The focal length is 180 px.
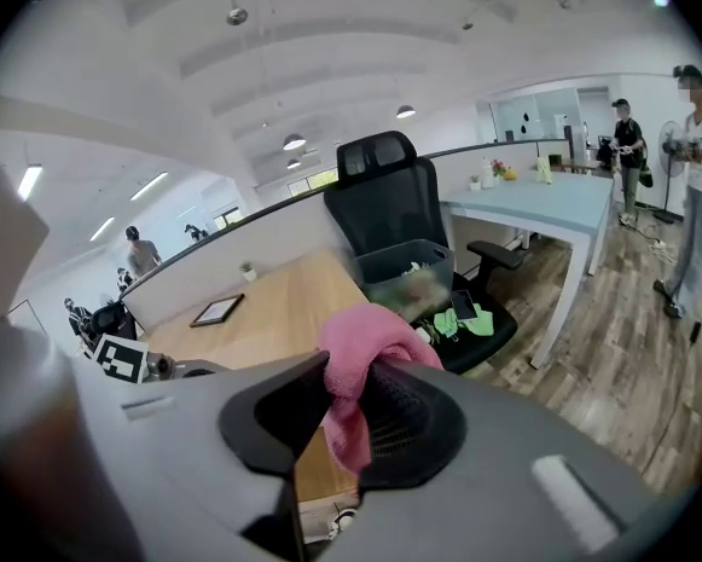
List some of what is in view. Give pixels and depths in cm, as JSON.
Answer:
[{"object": "cloth", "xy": [357, 380], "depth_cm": 8.5}]

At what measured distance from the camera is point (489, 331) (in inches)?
21.27

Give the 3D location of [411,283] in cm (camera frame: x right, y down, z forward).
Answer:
(20.7, 0.9, 61.0)

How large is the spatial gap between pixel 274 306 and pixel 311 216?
457 mm

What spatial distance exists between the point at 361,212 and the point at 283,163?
5894 millimetres

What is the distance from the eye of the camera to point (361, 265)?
804 mm

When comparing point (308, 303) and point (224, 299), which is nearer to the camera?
point (308, 303)

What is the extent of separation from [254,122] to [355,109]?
9.980 ft

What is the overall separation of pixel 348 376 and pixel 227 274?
90.3 centimetres

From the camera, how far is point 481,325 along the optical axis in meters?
0.56

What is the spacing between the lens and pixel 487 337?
533 mm

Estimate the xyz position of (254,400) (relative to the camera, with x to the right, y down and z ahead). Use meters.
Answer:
(-0.035, 0.045, 0.057)

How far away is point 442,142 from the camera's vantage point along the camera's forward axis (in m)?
4.11

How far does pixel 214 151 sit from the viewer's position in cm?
268.4

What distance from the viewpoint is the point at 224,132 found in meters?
3.02

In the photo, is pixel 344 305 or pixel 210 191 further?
pixel 210 191

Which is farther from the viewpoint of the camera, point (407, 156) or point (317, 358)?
point (407, 156)

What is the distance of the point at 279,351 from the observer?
14.26 inches
